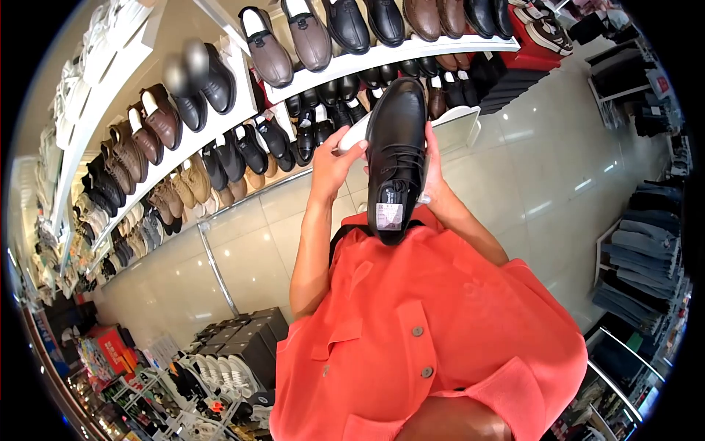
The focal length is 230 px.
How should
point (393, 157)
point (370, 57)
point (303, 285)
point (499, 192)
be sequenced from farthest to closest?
1. point (499, 192)
2. point (370, 57)
3. point (303, 285)
4. point (393, 157)

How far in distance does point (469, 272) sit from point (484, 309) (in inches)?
2.91

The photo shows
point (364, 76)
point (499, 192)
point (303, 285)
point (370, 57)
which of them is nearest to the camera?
point (303, 285)

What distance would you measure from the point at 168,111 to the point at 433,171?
819 mm

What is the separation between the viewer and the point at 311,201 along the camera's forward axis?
14.14 inches

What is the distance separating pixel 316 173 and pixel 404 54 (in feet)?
1.574

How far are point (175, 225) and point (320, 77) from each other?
1.413 m

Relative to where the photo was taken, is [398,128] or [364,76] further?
[364,76]

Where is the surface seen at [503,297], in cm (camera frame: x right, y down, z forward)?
(17.4, 8.2, 21.2)

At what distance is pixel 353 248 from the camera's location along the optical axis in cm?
42.1

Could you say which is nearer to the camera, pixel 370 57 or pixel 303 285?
pixel 303 285

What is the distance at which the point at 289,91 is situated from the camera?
0.527 meters

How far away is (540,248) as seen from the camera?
128.2 cm

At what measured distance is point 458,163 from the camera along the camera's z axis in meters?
1.312

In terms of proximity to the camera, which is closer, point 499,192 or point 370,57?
point 370,57

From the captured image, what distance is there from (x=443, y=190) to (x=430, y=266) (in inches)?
5.76

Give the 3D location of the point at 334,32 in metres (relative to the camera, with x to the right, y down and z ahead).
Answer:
(-0.054, -0.525, 0.439)

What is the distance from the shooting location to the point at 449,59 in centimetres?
81.7

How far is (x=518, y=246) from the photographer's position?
124.5cm

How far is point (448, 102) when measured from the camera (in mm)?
997

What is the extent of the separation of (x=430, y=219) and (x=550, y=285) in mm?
1730

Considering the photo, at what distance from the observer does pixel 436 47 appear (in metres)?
0.495

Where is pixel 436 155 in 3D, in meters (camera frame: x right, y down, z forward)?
(0.137, -0.117, 0.344)
